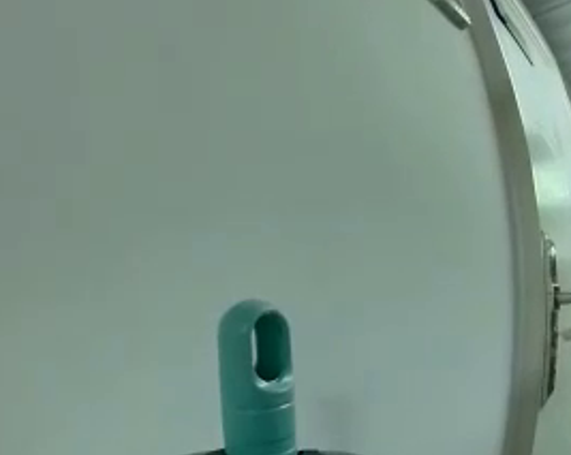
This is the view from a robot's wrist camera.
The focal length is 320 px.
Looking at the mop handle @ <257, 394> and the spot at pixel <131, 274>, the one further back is the spot at pixel <131, 274>.
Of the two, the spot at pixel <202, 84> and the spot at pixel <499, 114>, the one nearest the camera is the spot at pixel <202, 84>.
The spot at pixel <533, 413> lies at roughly 363 mm from the camera.
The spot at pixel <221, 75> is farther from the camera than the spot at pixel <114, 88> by 38 mm.
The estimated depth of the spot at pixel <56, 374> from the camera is 101 mm.
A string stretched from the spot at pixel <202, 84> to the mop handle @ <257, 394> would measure 158 mm.
